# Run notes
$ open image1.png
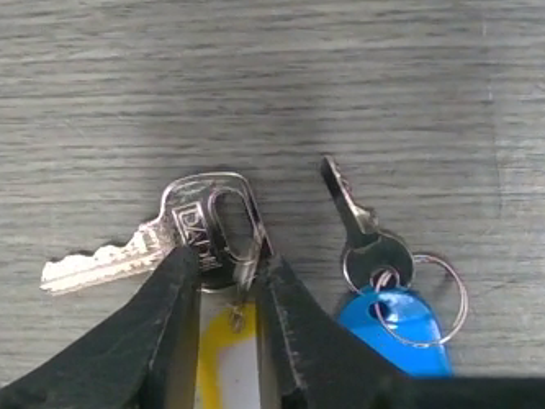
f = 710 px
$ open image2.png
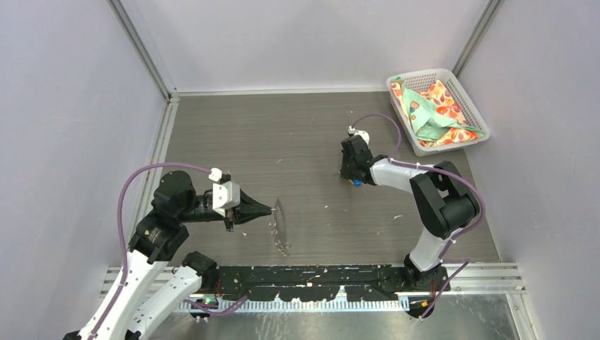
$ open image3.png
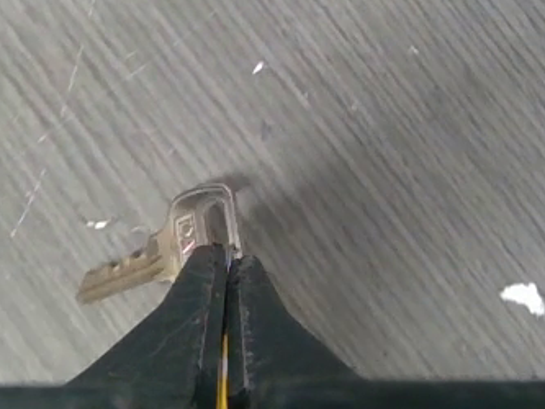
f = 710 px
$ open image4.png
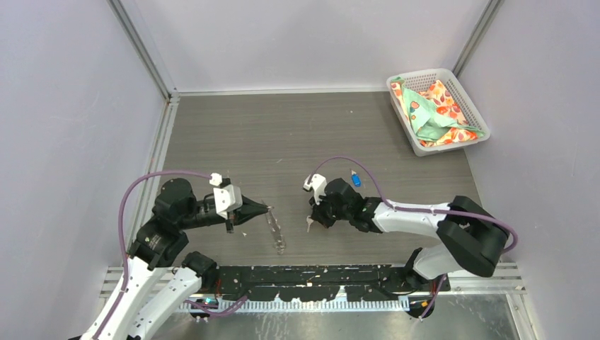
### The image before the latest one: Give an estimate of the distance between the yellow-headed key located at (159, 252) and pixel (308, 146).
The straight-line distance between the yellow-headed key located at (159, 252) and pixel (308, 146) is 0.05 meters.

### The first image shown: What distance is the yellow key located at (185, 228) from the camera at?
From where the picture was taken, the yellow key located at (185, 228) is about 0.15 meters away.

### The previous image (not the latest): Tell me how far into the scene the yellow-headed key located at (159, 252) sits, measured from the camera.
The yellow-headed key located at (159, 252) sits 0.18 meters from the camera.

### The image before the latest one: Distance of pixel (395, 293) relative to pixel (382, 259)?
The actual distance between pixel (382, 259) and pixel (395, 293) is close to 0.01 meters.

